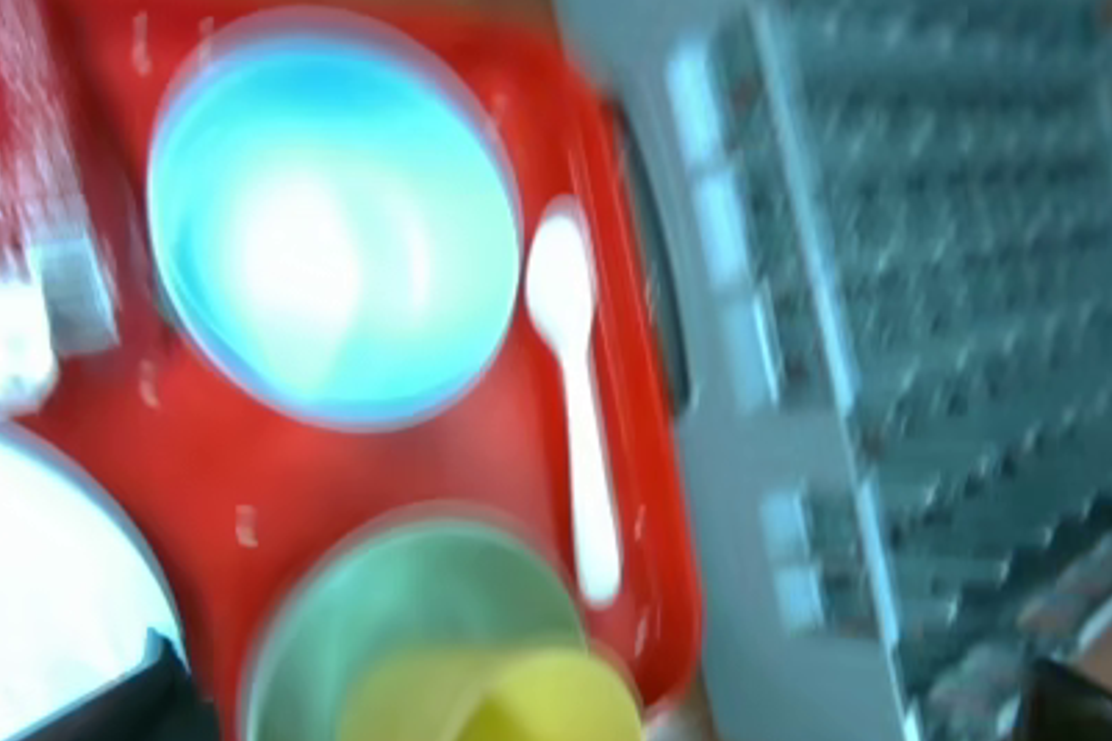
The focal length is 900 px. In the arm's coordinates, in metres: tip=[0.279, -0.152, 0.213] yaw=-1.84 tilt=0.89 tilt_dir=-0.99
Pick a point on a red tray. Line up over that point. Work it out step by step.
Red tray: at (245, 489)
Where the gripper would land: (151, 594)
Error right in the picture ≈ 0.030 m
Error up in the picture ≈ 0.031 m
Picture right, in the arm's axes = (cos(yaw), sin(yaw)) = (cos(-1.84), sin(-1.84)) = (-0.266, -0.964)
Picture up, in the arm's axes = (-sin(yaw), cos(yaw)) = (0.964, -0.266)
Move = error right * picture right + error up * picture up = 0.030 * (-0.266, -0.964) + 0.031 * (0.964, -0.266) = (0.022, -0.037) m
Goal = tip + move = (0.279, -0.152) + (0.022, -0.037) = (0.301, -0.189) m
Distance to move = sqrt(0.022^2 + (-0.037)^2) = 0.043 m
Lined up to begin with (within 0.02 m)? 0.043 >= 0.02, so no
